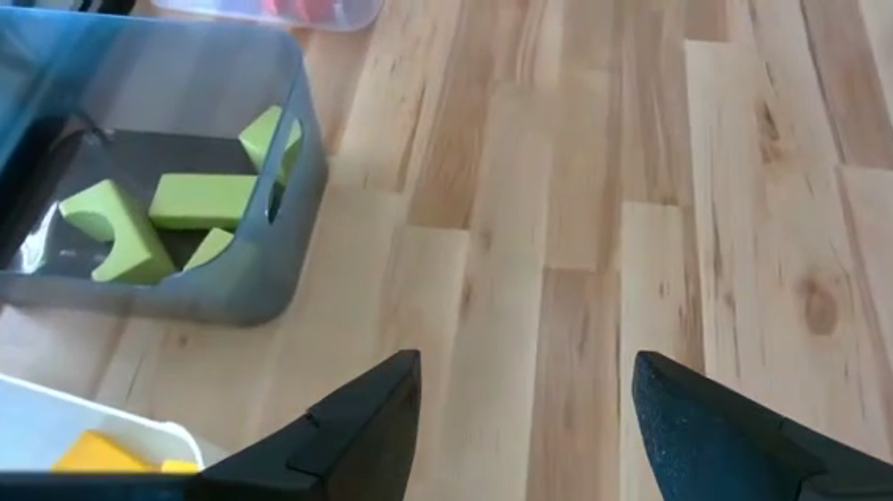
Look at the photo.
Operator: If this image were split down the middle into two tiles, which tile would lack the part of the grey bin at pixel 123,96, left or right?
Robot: Right.
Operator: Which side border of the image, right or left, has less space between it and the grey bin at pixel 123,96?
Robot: Left.
